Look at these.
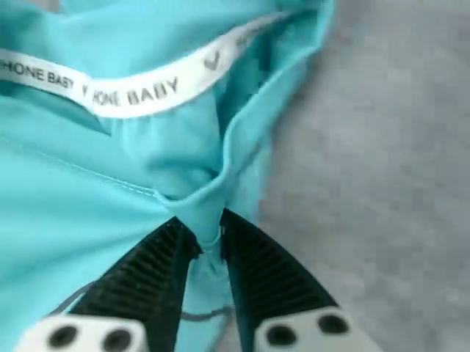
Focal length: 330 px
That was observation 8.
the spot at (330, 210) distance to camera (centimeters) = 15.0
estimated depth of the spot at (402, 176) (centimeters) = 14.5
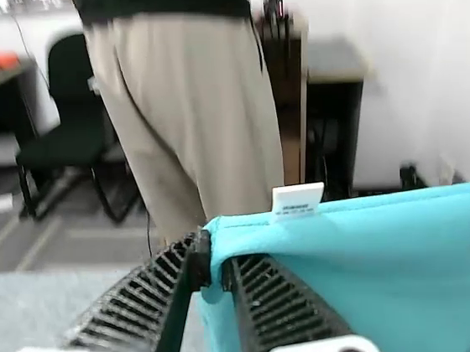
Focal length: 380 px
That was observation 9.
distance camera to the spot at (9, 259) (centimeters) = 166.3
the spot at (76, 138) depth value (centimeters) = 176.5
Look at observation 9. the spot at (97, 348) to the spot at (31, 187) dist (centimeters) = 232.6
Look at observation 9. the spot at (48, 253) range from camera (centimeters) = 166.0
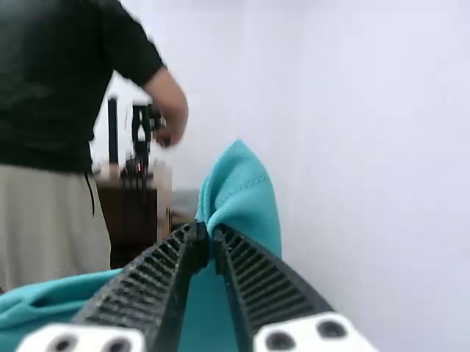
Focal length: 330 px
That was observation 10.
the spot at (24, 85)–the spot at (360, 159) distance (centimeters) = 76.4
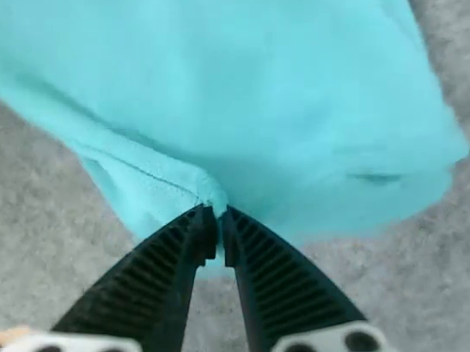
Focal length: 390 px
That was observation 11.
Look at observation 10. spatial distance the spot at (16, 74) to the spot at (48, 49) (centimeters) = 7.5
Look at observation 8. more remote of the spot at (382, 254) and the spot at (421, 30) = spot at (382, 254)
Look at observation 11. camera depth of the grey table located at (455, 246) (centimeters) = 20.0
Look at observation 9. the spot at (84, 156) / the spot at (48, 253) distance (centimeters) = 47.1
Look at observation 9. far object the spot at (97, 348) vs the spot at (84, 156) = spot at (84, 156)
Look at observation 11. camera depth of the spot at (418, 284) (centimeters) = 21.4
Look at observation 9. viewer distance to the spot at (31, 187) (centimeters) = 212.3
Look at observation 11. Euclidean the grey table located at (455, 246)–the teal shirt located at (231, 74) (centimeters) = 14.6
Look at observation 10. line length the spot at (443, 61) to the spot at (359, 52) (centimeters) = 24.7
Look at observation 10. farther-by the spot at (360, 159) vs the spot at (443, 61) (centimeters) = 21.8
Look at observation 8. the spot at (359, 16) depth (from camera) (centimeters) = 12.8
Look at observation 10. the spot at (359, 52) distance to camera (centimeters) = 85.2
